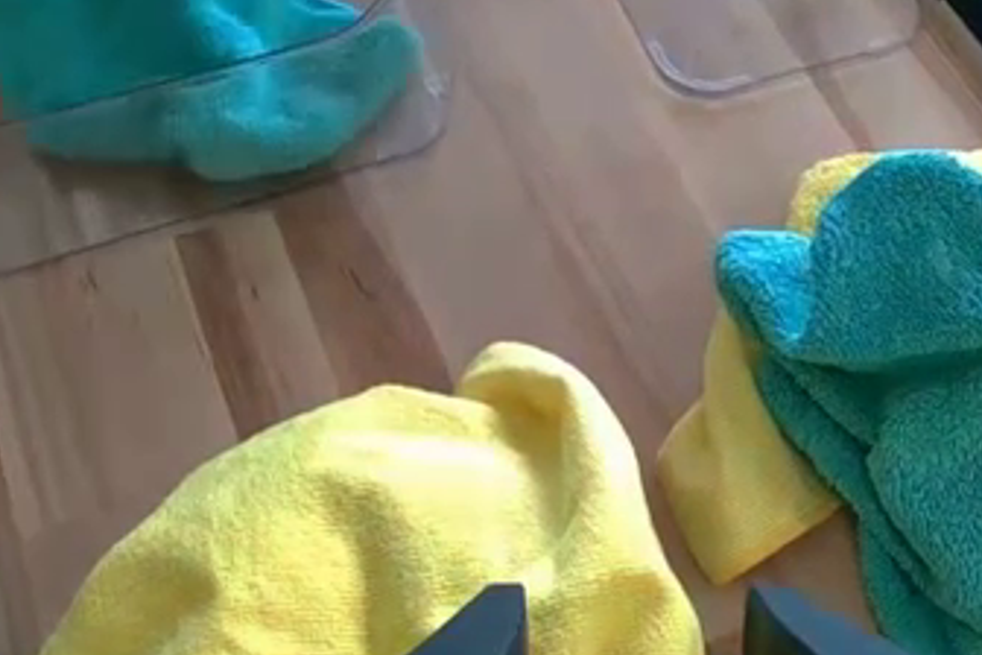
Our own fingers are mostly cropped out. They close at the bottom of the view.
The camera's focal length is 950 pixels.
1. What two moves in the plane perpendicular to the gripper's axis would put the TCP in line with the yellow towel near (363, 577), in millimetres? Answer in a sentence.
The sideways and vertical offset from the gripper's axis to the yellow towel near (363, 577) is 71 mm to the left and 78 mm down.
